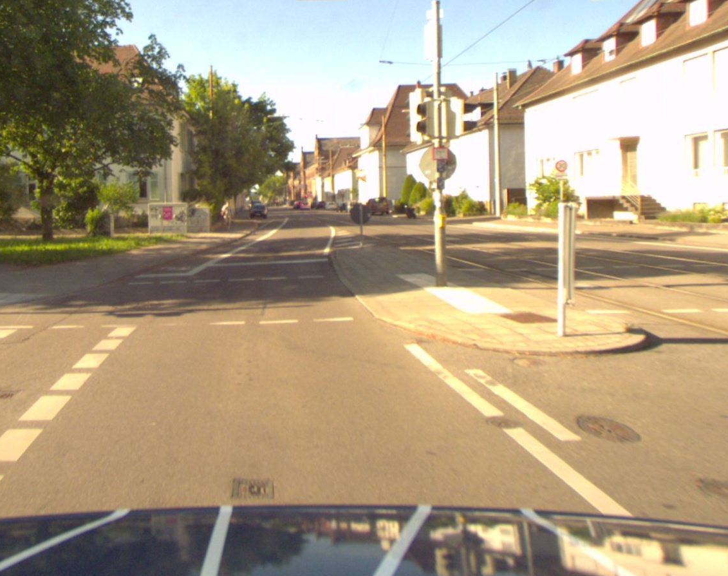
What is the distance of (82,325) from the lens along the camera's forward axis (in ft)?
25.8

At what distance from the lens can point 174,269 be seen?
1499 cm

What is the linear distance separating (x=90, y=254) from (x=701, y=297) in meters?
14.1

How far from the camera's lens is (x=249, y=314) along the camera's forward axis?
8.83m

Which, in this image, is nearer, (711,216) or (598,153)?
(711,216)

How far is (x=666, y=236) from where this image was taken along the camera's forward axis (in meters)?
23.9

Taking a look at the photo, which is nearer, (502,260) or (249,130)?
(502,260)

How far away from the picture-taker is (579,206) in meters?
34.7

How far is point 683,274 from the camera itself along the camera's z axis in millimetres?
13150

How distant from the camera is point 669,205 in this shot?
1152 inches

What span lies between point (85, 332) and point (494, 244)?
49.6 ft

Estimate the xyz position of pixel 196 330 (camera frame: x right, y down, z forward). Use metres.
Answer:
(-2.30, 0.58, 7.68)

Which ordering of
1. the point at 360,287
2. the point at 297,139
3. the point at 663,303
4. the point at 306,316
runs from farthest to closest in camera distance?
1. the point at 297,139
2. the point at 360,287
3. the point at 663,303
4. the point at 306,316

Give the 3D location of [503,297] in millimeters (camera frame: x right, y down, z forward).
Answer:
(1995, 93, 10008)

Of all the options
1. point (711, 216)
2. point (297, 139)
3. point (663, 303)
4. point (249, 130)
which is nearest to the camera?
point (663, 303)

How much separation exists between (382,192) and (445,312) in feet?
230

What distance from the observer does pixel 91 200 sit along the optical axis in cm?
2936

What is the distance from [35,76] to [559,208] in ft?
95.1

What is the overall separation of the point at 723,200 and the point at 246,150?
25.1 m

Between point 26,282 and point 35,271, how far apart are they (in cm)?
168

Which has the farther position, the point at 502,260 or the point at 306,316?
the point at 502,260

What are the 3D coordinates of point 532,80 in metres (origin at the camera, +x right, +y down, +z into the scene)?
(12.98, -17.07, 50.70)

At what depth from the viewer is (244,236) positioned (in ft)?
91.0
